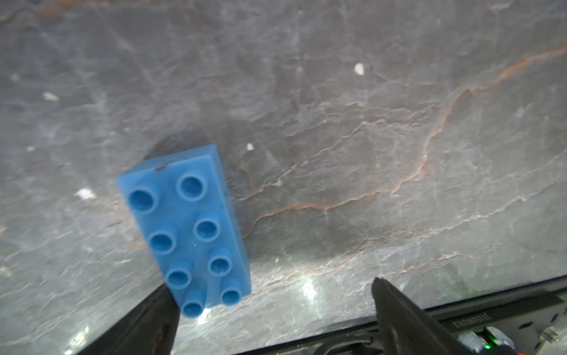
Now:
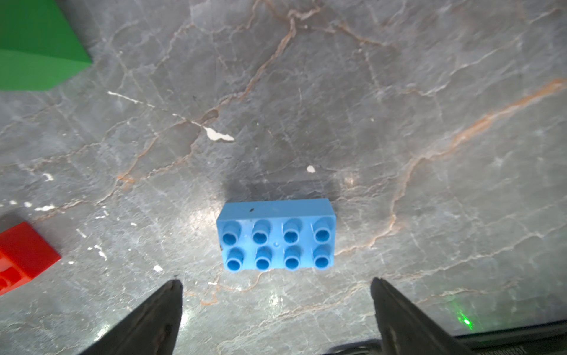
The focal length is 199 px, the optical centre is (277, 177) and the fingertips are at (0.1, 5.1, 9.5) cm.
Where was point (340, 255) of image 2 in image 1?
[361, 200]
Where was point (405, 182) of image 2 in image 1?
[445, 115]
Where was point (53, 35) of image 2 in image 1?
out of view
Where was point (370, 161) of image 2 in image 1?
[422, 78]
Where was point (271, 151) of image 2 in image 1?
[318, 24]
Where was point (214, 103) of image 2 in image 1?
out of view
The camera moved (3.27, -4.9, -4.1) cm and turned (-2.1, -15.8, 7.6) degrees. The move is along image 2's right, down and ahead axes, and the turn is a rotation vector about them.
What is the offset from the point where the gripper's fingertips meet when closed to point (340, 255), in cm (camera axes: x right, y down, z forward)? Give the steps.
Same point in image 1: (361, 200)
Lens distortion: small
Corrected for the turn = (361, 200) rotated by (2.1, 15.8, -7.6) degrees = (438, 179)
Parallax in x = 438 - 340 = 98 px
Pixels from centre = 438 - 277 = 161 px
Depth = (focal length * move right - pixels from centre * move ahead) / parallax = (199 * 3.27 - 161 * (-4.1)) / 98 = (650.73 - (-660.1)) / 98 = 1310.83 / 98 = 13.4 cm
Right of the camera ≈ 4.2 cm
Down from the camera ≈ 4.9 cm
Offset = (right, down, depth) - fingertips = (4.2, 4.9, 13.4) - (0.1, 5.1, 9.5) = (4.1, -0.2, 3.9) cm
Between the fingers? no
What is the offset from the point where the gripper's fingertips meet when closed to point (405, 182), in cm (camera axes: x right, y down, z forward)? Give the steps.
Same point in image 1: (445, 115)
Lens distortion: small
Corrected for the turn = (445, 115) rotated by (2.1, 15.8, -7.6) degrees = (560, 48)
Parallax in x = 560 - 405 = 155 px
Pixels from centre = 560 - 277 = 283 px
Depth = (focal length * move right - pixels from centre * move ahead) / parallax = (199 * 3.27 - 283 * (-4.1)) / 155 = (650.73 - (-1160.3)) / 155 = 1811.03 / 155 = 11.7 cm
Right of the camera = (x - centre x) * depth / focal length = (405 - 277) * 11.7 / 199 = 7.5 cm
Down from the camera = (y - centre y) * depth / focal length = (182 - 177) * 11.7 / 199 = 0.3 cm
Offset = (right, down, depth) - fingertips = (7.5, 0.3, 11.7) - (0.1, 5.1, 9.5) = (7.4, -4.8, 2.2) cm
Between the fingers? no
